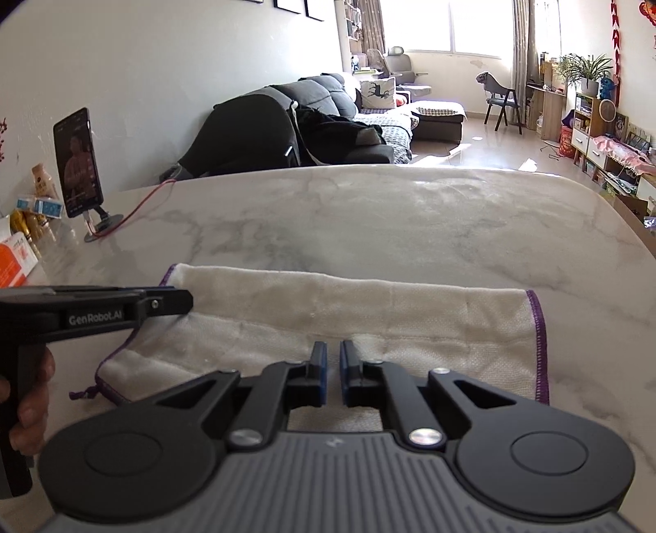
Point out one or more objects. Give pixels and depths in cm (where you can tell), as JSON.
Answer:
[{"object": "red cable", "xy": [145, 199]}, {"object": "cream towel", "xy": [352, 323], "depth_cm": 17.6}, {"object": "orange box", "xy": [14, 263]}, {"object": "marble table", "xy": [389, 217], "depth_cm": 27.3}, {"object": "stand", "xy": [106, 224], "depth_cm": 38.0}]

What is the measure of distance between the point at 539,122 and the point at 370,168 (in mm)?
4036

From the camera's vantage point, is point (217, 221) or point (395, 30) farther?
point (395, 30)

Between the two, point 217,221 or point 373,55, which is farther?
point 373,55

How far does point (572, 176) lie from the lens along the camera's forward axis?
199.9cm

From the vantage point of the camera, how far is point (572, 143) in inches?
84.76

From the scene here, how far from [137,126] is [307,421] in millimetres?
1127

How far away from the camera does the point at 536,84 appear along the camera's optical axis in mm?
2966

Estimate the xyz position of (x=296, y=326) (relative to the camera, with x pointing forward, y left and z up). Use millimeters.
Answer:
(181, 25, -32)

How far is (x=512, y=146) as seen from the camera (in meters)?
2.636

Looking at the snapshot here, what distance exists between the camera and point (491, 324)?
16.2 cm

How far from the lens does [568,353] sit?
0.137 metres

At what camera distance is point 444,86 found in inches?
135.87

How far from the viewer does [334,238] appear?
255 millimetres

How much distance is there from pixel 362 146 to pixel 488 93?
3.364m

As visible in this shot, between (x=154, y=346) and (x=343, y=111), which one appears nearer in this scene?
(x=154, y=346)

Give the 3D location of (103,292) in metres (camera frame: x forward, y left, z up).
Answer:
(0.121, 0.119, -0.010)

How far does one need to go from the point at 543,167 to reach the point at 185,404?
299.2cm
